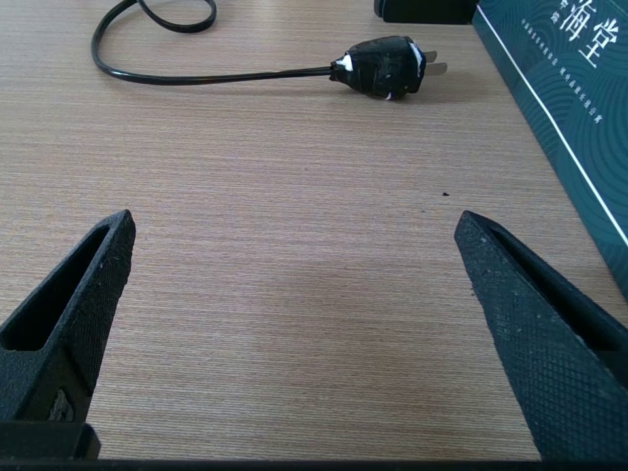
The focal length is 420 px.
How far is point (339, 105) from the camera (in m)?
0.228
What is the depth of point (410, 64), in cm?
21.3
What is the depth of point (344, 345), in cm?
14.0
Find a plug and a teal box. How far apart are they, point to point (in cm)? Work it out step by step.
Plug: pixel (381, 66), depth ≈ 21.5 cm
Teal box: pixel (585, 53), depth ≈ 18.2 cm
Difference across the image ≈ 8.0 cm
Depth difference = 21.5 - 18.2 = 3.3 cm
Straight-line distance = sqrt(difference across the image^2 + depth difference^2) = sqrt(8.0^2 + 3.3^2) = 8.7 cm
